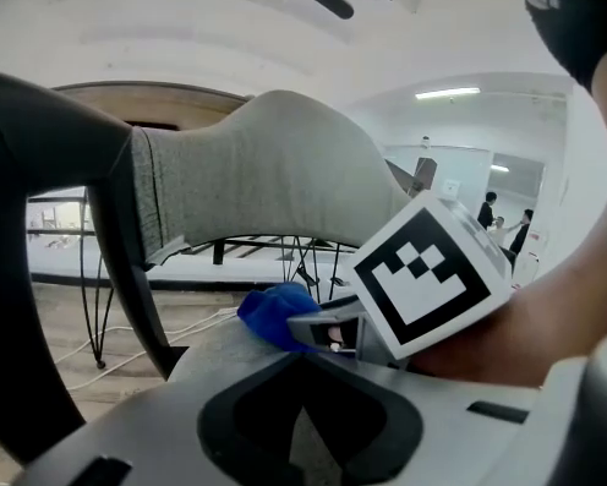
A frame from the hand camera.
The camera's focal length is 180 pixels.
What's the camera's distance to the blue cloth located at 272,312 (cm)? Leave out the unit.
20.1
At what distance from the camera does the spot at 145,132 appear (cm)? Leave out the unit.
9.8
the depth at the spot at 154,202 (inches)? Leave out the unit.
4.8
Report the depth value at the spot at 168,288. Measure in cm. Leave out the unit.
79.1
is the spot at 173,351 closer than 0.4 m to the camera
Yes.
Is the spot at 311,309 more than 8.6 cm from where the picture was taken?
Yes.
